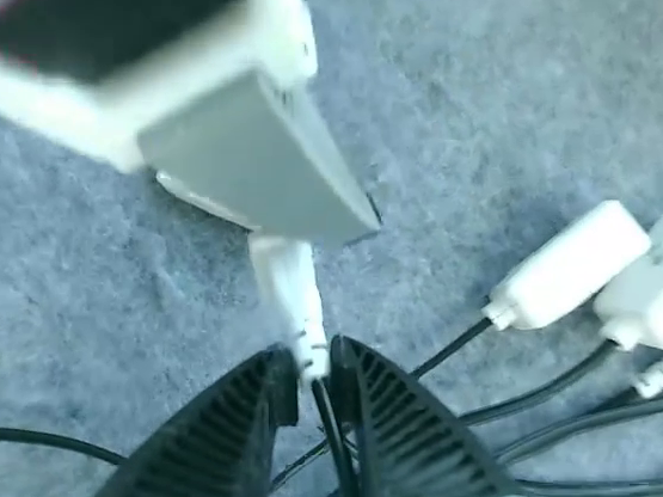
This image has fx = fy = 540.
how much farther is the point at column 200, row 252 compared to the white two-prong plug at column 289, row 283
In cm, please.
6.7 cm.
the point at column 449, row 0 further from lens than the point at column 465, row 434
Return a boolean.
True
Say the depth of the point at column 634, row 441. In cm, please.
18.7 cm.
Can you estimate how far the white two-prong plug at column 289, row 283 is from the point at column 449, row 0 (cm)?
16.4 cm.
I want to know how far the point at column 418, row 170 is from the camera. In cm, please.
21.4 cm.
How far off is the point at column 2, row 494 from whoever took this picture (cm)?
18.1 cm.
